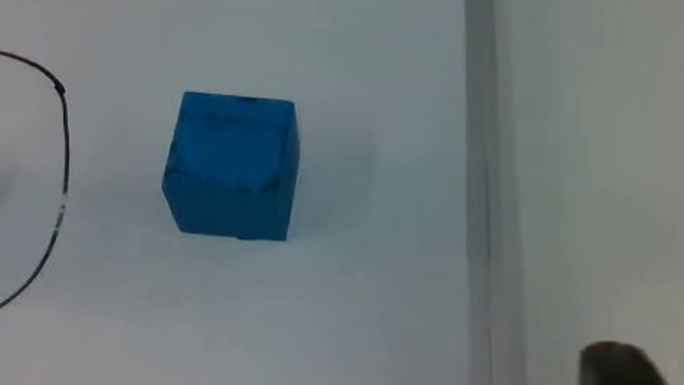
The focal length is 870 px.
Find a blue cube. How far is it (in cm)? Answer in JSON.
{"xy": [234, 157], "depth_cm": 37.1}
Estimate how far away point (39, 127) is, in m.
0.438
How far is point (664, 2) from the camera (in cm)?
48.8
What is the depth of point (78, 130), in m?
0.437
